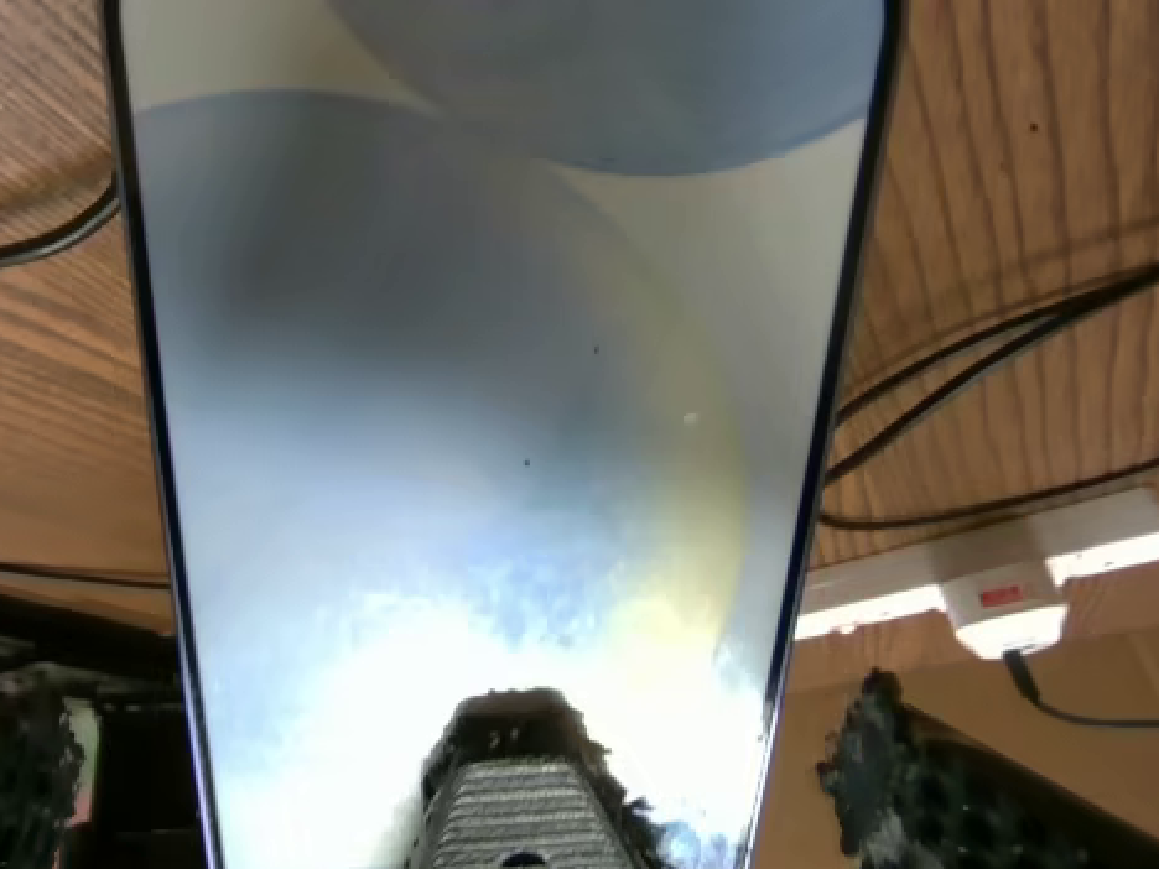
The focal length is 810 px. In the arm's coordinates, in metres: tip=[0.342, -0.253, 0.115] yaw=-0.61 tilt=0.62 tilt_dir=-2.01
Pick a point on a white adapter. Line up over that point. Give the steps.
White adapter: pixel (989, 573)
Spot straight below the gripper: (391, 72)
Offset right in the image: about 0.272 m
Offset up in the image: about -0.277 m
Image right, in the arm's axes = (cos(yaw), sin(yaw)) = (cos(-0.61), sin(-0.61)) = (0.820, -0.573)
Image up, in the arm's axes = (-sin(yaw), cos(yaw)) = (0.573, 0.820)
Move = offset right * image right + offset up * image up = 0.272 * (0.820, -0.573) + (-0.277) * (0.573, 0.820) = (0.064, -0.383) m
Goal = tip + move = (0.342, -0.253) + (0.064, -0.383) = (0.406, -0.636) m
Length of the move = sqrt(0.064^2 + (-0.383)^2) = 0.388 m
Already lined up (within 0.02 m)? 0.388 >= 0.02, so no
